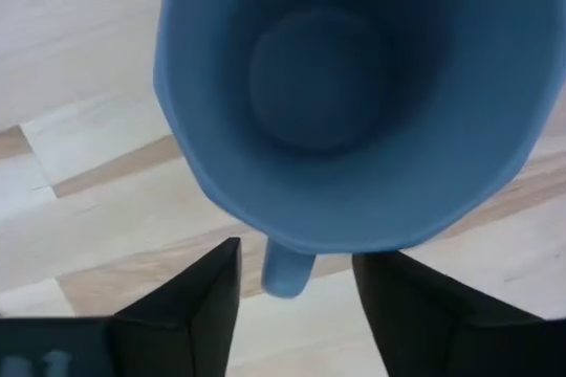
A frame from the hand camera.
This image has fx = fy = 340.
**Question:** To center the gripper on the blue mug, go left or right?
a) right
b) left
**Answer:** a)

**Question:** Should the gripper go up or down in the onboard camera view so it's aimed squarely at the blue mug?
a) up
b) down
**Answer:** a)

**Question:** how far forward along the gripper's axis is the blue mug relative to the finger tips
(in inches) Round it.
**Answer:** 3 in

